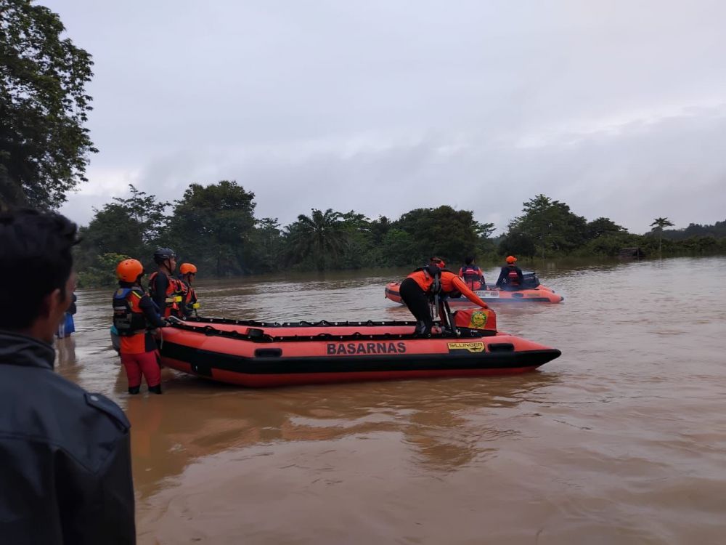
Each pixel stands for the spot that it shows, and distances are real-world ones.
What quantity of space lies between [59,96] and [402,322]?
13.5 metres

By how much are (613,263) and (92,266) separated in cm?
3480

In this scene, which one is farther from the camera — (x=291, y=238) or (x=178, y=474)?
(x=291, y=238)

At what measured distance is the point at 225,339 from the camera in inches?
228

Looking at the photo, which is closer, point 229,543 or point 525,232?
point 229,543

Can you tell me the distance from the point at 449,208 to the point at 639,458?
36589 mm

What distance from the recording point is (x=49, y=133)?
15648 millimetres

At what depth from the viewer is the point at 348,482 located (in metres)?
3.29

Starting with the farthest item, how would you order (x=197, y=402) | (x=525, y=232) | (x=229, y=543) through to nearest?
(x=525, y=232), (x=197, y=402), (x=229, y=543)

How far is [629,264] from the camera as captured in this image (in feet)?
100

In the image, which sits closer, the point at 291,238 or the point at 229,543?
the point at 229,543

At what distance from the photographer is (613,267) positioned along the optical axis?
2741 cm

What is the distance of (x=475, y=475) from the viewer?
131 inches

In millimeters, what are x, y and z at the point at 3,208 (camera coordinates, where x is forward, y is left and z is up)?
(1197, 823, 147)

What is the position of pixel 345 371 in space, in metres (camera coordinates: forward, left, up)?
(5.83, 0.20, -1.10)

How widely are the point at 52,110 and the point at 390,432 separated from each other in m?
15.5

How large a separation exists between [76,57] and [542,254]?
35.0 meters

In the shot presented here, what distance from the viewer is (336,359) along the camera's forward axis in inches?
228

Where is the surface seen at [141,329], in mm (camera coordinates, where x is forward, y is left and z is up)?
(5027, 2130, -547)

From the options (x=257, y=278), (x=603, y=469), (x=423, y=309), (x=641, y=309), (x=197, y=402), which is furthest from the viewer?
(x=257, y=278)

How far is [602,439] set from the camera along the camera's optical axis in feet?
12.7

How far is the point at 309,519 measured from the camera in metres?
2.83

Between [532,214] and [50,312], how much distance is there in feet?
153
